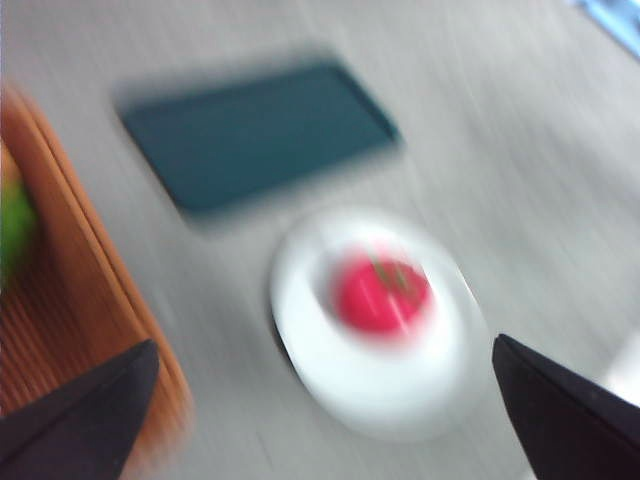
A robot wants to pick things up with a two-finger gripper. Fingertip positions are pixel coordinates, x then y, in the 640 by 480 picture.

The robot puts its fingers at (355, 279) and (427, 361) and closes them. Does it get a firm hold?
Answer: No

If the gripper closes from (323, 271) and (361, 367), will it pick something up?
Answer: No

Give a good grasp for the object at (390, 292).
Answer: [[342, 260], [414, 340]]

